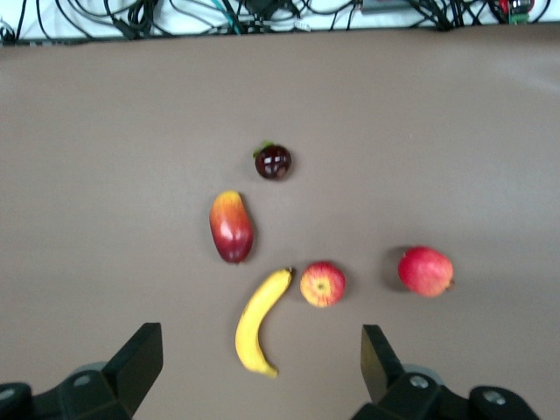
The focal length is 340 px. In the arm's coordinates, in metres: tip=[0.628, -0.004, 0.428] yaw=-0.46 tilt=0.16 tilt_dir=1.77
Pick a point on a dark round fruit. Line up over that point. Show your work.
Dark round fruit: at (273, 161)
Spot straight below the gripper: (302, 258)
Error right in the image: about -0.041 m
Error up in the image: about 0.162 m
Image right, in the arm's axes = (cos(yaw), sin(yaw)) = (cos(-0.46), sin(-0.46)) = (0.896, -0.444)
Image up, in the arm's axes = (-sin(yaw), cos(yaw)) = (0.444, 0.896)
Move = error right * image right + error up * image up = -0.041 * (0.896, -0.444) + 0.162 * (0.444, 0.896) = (0.035, 0.163) m
Goal = tip + move = (0.628, -0.004) + (0.035, 0.163) = (0.663, 0.159) m
Length of the move = sqrt(0.035^2 + 0.163^2) = 0.167 m
Lined up to begin with (within 0.02 m)? 0.167 >= 0.02, so no
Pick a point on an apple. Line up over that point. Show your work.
Apple: at (324, 282)
Spot straight below the gripper: (302, 258)
Error right in the image: about 0.037 m
Error up in the image: about -0.031 m
Image right, in the arm's axes = (cos(yaw), sin(yaw)) = (cos(-0.46), sin(-0.46)) = (0.896, -0.444)
Image up, in the arm's axes = (-sin(yaw), cos(yaw)) = (0.444, 0.896)
Move = error right * image right + error up * image up = 0.037 * (0.896, -0.444) + (-0.031) * (0.444, 0.896) = (0.019, -0.044) m
Goal = tip + move = (0.628, -0.004) + (0.019, -0.044) = (0.647, -0.048) m
Length of the move = sqrt(0.019^2 + (-0.044)^2) = 0.048 m
Lined up to begin with (within 0.02 m)? 0.048 >= 0.02, so no
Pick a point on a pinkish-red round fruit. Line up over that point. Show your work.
Pinkish-red round fruit: at (424, 269)
Spot straight below the gripper: (302, 258)
Error right in the image: about 0.186 m
Error up in the image: about -0.011 m
Image right, in the arm's axes = (cos(yaw), sin(yaw)) = (cos(-0.46), sin(-0.46)) = (0.896, -0.444)
Image up, in the arm's axes = (-sin(yaw), cos(yaw)) = (0.444, 0.896)
Move = error right * image right + error up * image up = 0.186 * (0.896, -0.444) + (-0.011) * (0.444, 0.896) = (0.162, -0.092) m
Goal = tip + move = (0.628, -0.004) + (0.162, -0.092) = (0.790, -0.096) m
Length of the move = sqrt(0.162^2 + (-0.092)^2) = 0.186 m
Lined up to begin with (within 0.02 m)? 0.186 >= 0.02, so no
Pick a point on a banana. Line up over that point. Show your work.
Banana: at (273, 288)
Spot straight below the gripper: (302, 258)
Error right in the image: about -0.047 m
Error up in the image: about -0.045 m
Image right, in the arm's axes = (cos(yaw), sin(yaw)) = (cos(-0.46), sin(-0.46)) = (0.896, -0.444)
Image up, in the arm's axes = (-sin(yaw), cos(yaw)) = (0.444, 0.896)
Move = error right * image right + error up * image up = -0.047 * (0.896, -0.444) + (-0.045) * (0.444, 0.896) = (-0.062, -0.019) m
Goal = tip + move = (0.628, -0.004) + (-0.062, -0.019) = (0.566, -0.023) m
Length of the move = sqrt((-0.062)^2 + (-0.019)^2) = 0.065 m
Lined up to begin with (within 0.02 m)? 0.065 >= 0.02, so no
